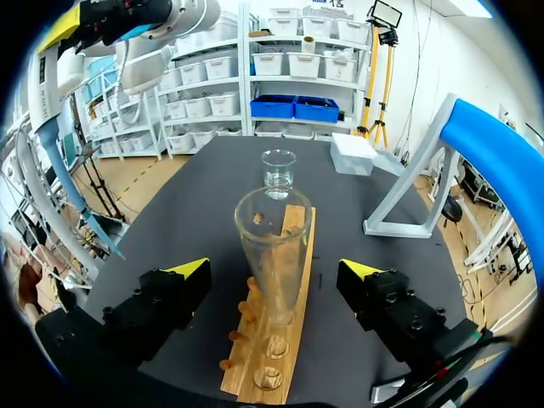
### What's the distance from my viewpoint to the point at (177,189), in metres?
0.391 metres from the camera.

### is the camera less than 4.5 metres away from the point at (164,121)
yep

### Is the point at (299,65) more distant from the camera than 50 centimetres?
yep

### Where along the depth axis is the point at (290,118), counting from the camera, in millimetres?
Around 1595 millimetres.

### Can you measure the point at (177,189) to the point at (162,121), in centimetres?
My estimate is 212.3 centimetres.

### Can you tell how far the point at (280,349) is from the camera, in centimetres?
10.1 centimetres or so.

